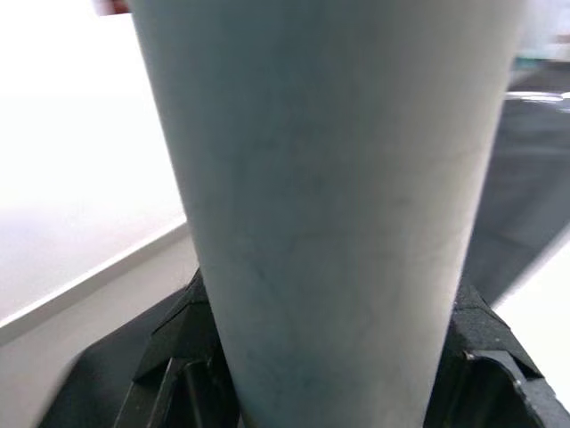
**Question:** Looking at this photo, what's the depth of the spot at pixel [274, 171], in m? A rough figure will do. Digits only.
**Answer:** 0.04

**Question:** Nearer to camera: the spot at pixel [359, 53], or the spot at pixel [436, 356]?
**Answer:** spot at pixel [359, 53]

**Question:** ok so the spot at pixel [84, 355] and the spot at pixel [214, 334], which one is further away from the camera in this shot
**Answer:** spot at pixel [84, 355]

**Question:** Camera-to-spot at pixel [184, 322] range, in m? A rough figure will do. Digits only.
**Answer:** 0.07

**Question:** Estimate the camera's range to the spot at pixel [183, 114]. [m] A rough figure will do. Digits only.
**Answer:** 0.04

